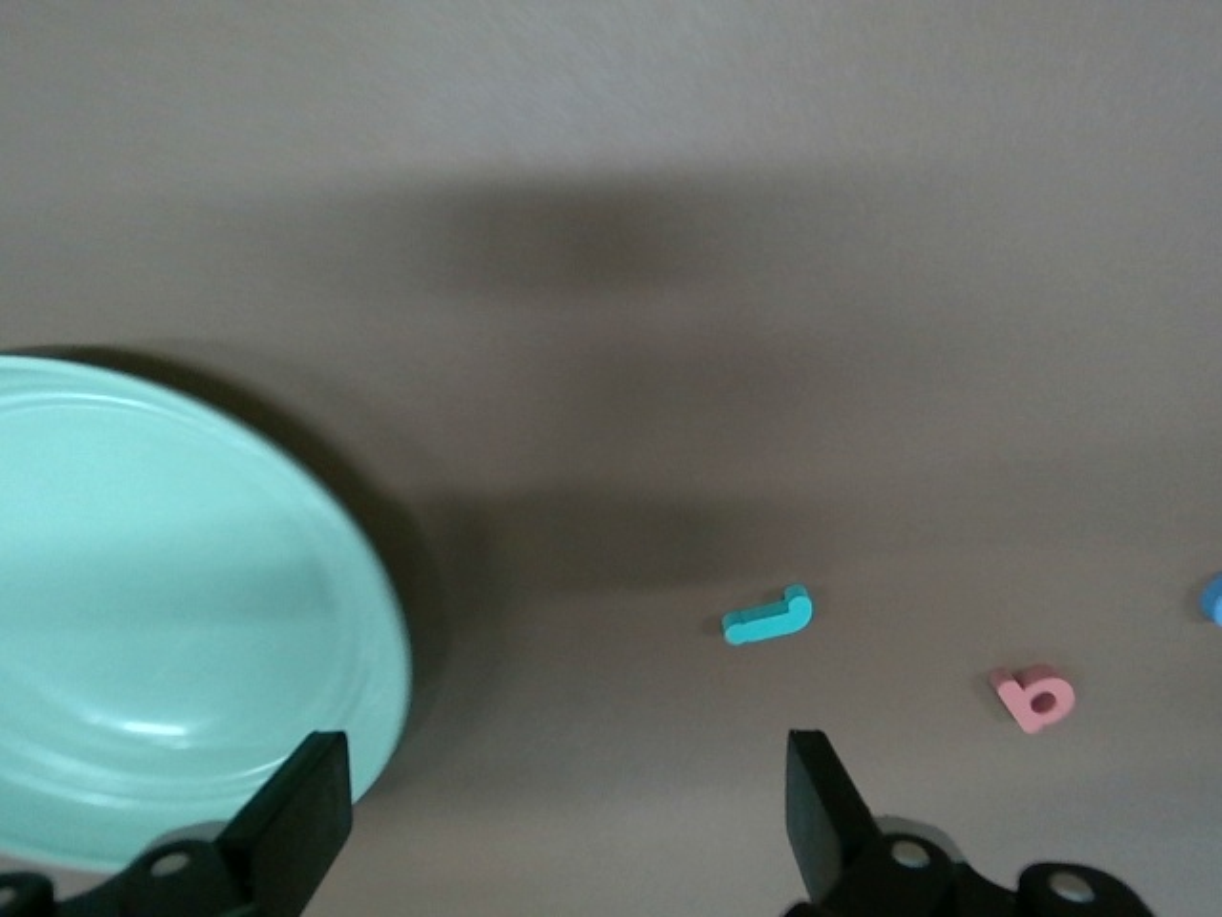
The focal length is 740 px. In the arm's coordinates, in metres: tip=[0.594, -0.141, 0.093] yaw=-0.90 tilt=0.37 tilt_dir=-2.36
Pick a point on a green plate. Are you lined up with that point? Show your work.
Green plate: at (174, 612)
Spot straight below the gripper: (572, 520)
Error right in the picture ≈ -0.139 m
Error up in the picture ≈ -0.025 m
Picture right, in the arm's axes = (cos(yaw), sin(yaw)) = (cos(-0.90), sin(-0.90)) = (0.622, -0.783)
Picture up, in the arm's axes = (-sin(yaw), cos(yaw)) = (0.783, 0.622)
Move = error right · picture right + error up · picture up = -0.139 · (0.622, -0.783) + (-0.025) · (0.783, 0.622) = (-0.106, 0.093) m
New position = tip + move = (0.594, -0.141) + (-0.106, 0.093) = (0.488, -0.048) m
Distance to move = √((-0.106)² + 0.093²) = 0.141 m
Lined up (within 0.02 m)? 0.141 ≥ 0.02, so no
